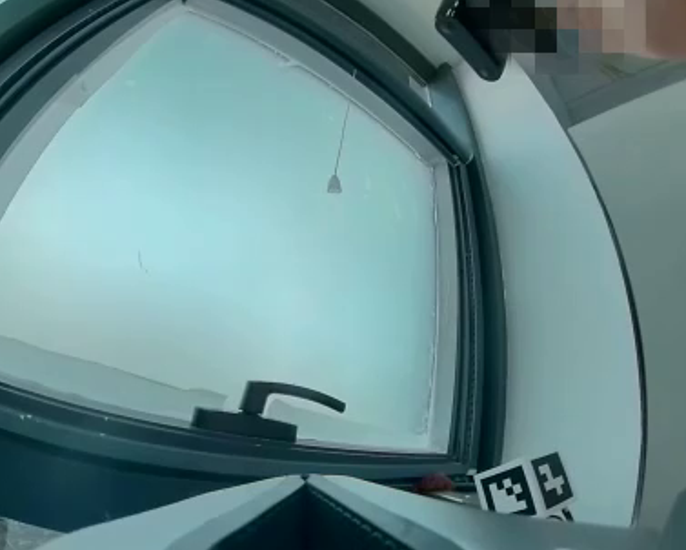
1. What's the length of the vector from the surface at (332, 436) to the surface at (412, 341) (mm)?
248 mm
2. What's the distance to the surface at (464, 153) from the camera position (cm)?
75.2 cm
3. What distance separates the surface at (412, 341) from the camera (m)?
0.513 m
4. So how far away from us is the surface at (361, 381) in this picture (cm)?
40.1 cm
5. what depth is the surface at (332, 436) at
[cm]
33.6 cm
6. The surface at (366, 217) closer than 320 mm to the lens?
No
